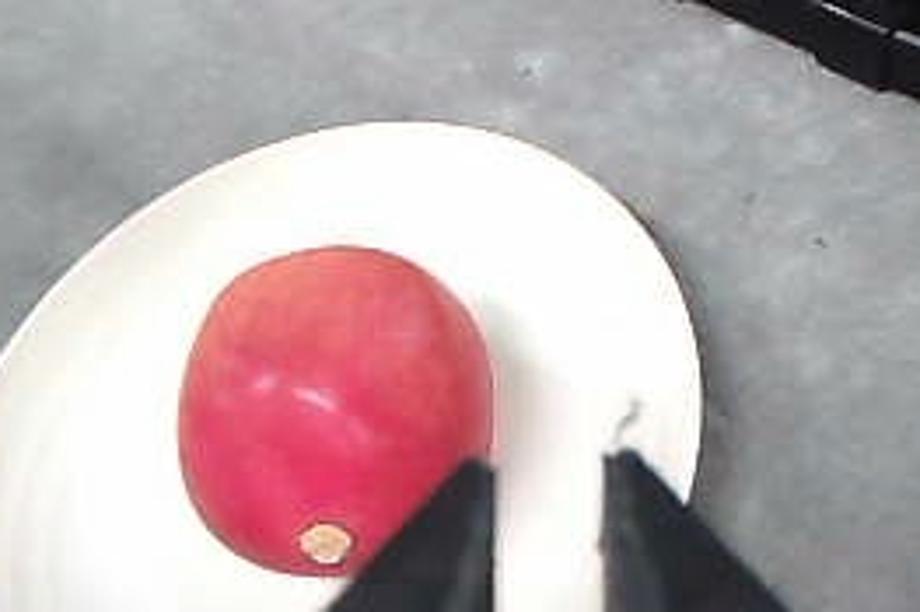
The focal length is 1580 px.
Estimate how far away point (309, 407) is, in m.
0.35
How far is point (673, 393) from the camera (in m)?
0.40
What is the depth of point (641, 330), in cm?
41.2
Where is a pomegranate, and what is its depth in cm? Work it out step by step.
Pixel: (341, 372)
Endpoints: (199, 510), (447, 289)
Apparent size = sqrt((447 - 199)^2 + (510 - 289)^2) = 332 px
Physical size: about 7.7 cm
Depth = focal length * physical size / apparent size = 1580 * 7.7 / 332 = 36.6 cm
